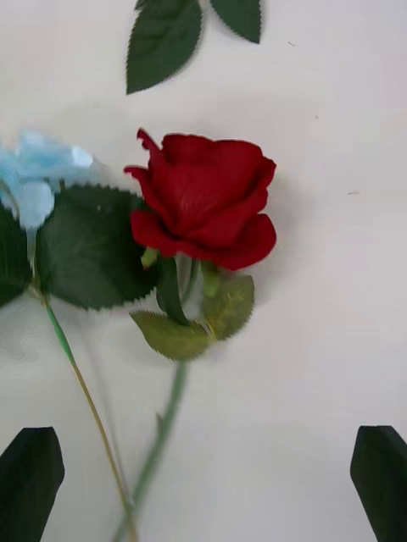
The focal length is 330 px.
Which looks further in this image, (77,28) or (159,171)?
(77,28)

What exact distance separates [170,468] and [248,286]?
0.477 feet

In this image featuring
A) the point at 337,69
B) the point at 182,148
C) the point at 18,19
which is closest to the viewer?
the point at 182,148

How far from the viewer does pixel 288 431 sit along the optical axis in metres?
0.223

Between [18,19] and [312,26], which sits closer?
[312,26]

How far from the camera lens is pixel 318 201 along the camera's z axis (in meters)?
0.217

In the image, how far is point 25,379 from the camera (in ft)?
0.870

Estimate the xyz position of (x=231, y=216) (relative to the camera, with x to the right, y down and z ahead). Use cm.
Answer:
(1.7, -3.0, 17.7)

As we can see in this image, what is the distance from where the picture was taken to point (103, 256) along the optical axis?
0.207 meters

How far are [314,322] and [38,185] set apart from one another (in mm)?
197

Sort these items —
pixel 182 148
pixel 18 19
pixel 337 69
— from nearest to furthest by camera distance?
pixel 182 148 < pixel 337 69 < pixel 18 19

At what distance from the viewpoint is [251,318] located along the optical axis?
0.227 metres

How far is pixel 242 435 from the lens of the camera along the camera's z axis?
0.230 m

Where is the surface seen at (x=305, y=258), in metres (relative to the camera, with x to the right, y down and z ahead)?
(0.070, -0.009, 0.219)

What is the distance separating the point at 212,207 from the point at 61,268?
0.327 ft

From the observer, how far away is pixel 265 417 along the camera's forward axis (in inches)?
8.90

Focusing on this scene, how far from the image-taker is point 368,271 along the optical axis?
0.211 m

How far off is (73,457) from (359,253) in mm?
259

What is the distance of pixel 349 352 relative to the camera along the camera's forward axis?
0.214m

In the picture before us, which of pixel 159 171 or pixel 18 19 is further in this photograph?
pixel 18 19

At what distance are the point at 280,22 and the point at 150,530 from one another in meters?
0.372

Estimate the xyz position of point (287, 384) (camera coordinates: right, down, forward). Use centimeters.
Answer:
(5.9, 7.6, 22.3)

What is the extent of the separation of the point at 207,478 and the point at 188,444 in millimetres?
27
